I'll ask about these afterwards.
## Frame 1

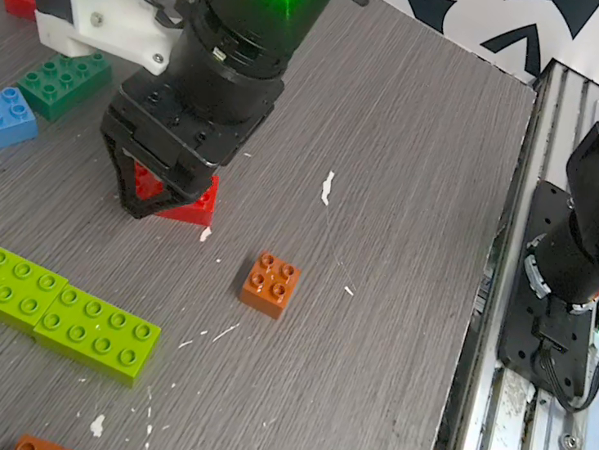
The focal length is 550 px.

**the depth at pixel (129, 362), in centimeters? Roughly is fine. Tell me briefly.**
Close to 34 cm.

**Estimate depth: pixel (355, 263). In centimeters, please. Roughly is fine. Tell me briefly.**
44 cm or so.

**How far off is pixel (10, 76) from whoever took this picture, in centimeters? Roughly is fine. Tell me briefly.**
About 45 cm.

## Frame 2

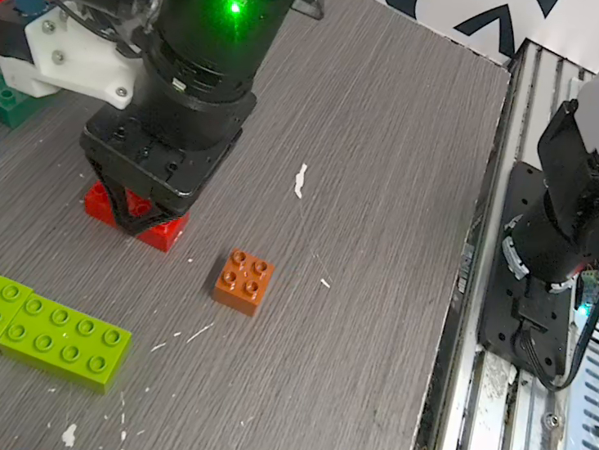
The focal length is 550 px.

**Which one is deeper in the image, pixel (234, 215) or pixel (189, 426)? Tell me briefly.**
My answer is pixel (234, 215).

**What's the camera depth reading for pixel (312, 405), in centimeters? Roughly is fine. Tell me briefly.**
The camera is 37 cm from pixel (312, 405).

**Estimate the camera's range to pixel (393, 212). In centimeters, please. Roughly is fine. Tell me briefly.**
Estimated at 47 cm.

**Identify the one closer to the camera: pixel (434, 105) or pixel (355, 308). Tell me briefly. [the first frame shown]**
Pixel (355, 308), it seems.

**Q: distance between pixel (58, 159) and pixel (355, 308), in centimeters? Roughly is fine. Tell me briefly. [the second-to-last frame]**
approx 24 cm

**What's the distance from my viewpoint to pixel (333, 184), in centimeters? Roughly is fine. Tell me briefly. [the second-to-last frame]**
Depth: 47 cm.

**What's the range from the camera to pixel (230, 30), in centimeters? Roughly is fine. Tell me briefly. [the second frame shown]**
About 25 cm from the camera.

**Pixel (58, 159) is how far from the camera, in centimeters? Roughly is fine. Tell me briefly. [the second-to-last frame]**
42 cm from the camera.

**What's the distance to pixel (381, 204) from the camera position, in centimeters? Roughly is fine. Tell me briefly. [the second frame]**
The depth is 47 cm.

